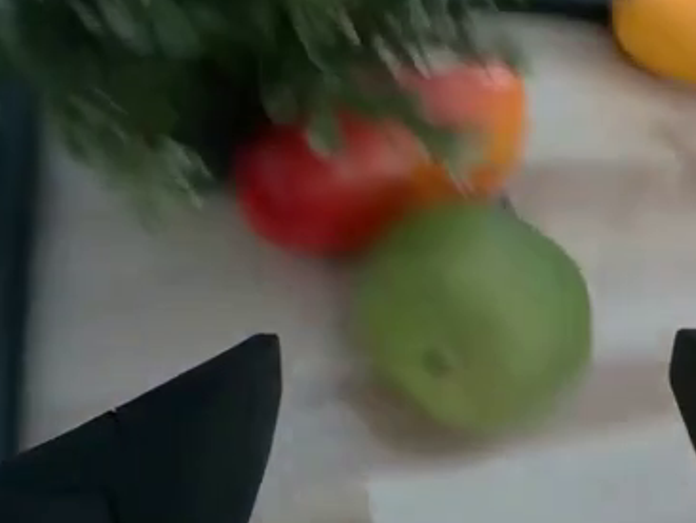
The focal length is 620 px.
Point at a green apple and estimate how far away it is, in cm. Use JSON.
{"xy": [472, 310], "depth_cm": 18.5}
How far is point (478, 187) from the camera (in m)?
0.24
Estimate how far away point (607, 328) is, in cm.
26.8
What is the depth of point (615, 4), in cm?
34.3
